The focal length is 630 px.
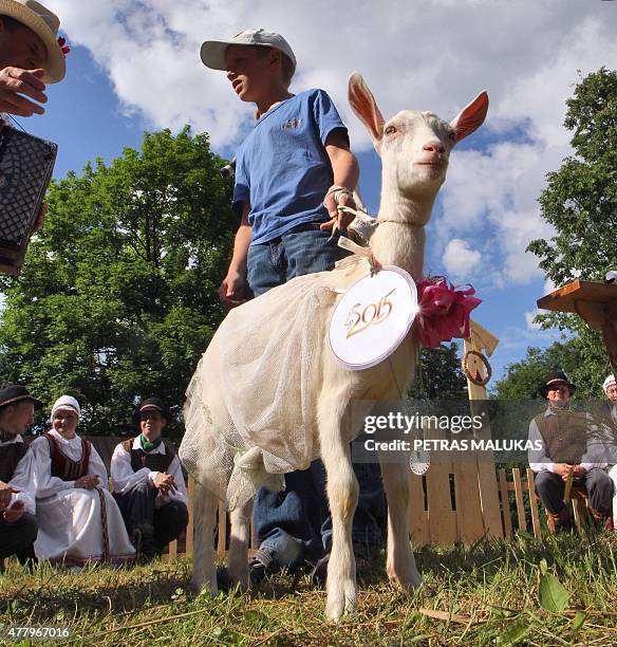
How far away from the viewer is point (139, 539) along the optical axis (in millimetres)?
6188

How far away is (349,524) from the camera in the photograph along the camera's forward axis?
238 cm

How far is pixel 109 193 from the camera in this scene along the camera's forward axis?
64.6ft

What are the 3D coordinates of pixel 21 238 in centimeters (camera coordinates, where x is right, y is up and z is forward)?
(-128, 38, 280)

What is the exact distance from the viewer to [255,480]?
126 inches

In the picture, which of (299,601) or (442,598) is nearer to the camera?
(442,598)

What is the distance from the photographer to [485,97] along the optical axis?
2975mm

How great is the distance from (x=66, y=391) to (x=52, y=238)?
5.51 m

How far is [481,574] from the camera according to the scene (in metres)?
2.87

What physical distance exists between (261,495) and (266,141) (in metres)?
2.10

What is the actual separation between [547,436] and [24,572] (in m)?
3.83

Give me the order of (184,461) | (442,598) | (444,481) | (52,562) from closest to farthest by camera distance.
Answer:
(442,598) < (184,461) < (52,562) < (444,481)

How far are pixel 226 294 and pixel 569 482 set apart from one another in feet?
7.62

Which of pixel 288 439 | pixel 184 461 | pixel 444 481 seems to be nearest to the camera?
pixel 288 439

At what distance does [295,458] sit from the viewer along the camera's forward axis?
107 inches

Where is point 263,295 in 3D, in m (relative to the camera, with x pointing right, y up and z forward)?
(-0.23, 0.14, 3.19)

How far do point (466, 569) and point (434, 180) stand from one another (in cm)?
191

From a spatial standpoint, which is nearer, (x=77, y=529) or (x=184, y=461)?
(x=184, y=461)

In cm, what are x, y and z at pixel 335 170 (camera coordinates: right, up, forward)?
(14, 82, 336)

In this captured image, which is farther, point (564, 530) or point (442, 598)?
point (564, 530)

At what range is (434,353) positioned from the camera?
17.4ft

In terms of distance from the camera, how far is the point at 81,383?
1734 cm

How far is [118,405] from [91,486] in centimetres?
1212
